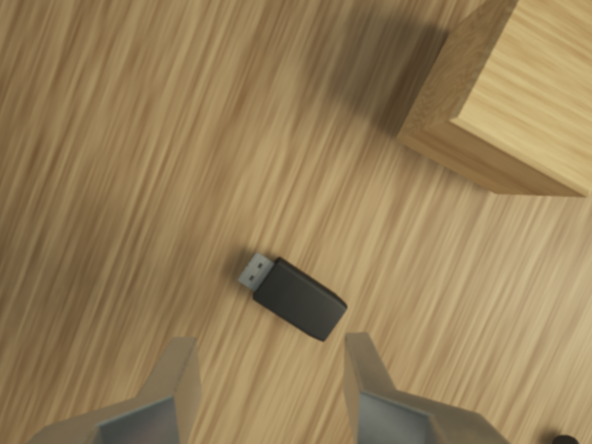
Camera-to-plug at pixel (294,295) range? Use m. 0.154m
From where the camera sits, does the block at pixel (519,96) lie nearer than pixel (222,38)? yes
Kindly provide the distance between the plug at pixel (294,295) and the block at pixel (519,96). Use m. 0.104m
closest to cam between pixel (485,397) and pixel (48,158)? pixel (48,158)
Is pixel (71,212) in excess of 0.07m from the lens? yes
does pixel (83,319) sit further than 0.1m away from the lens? yes
